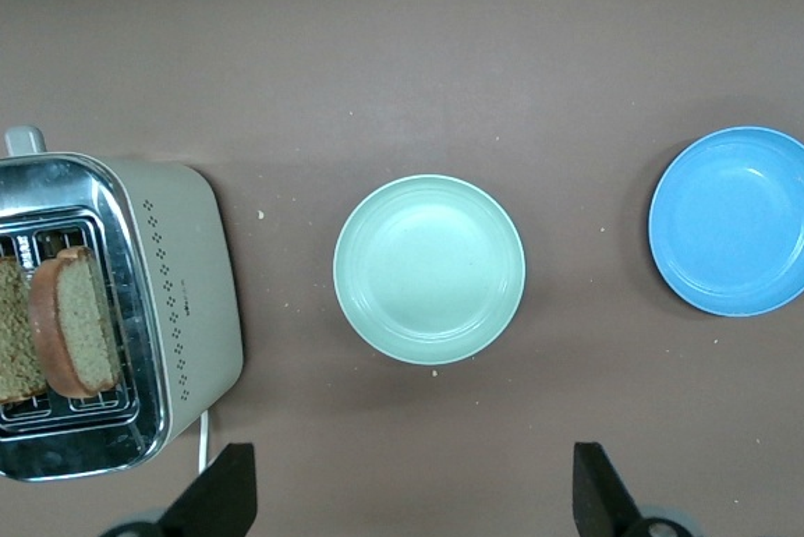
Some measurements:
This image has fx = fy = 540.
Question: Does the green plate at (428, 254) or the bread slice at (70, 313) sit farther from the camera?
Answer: the green plate

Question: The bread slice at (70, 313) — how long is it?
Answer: 4.1in

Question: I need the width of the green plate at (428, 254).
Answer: 7.8in

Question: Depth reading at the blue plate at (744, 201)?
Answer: 22.5in

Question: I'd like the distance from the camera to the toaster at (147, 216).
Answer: 16.7in

